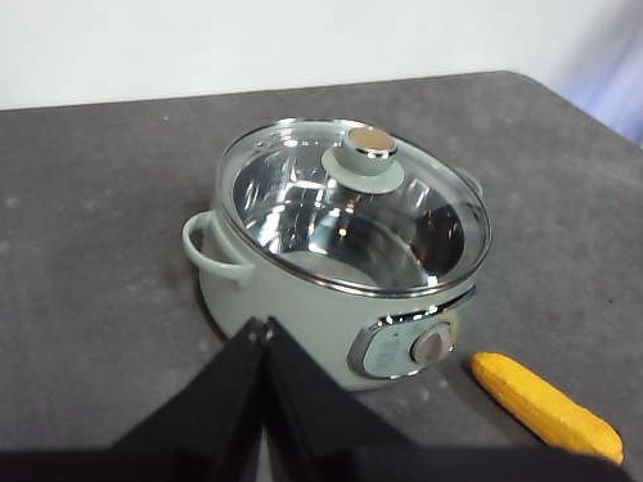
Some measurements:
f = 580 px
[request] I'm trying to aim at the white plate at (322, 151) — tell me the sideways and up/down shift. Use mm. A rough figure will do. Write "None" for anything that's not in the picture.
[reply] None
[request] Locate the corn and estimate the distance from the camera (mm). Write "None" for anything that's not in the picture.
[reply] (547, 408), 486 mm
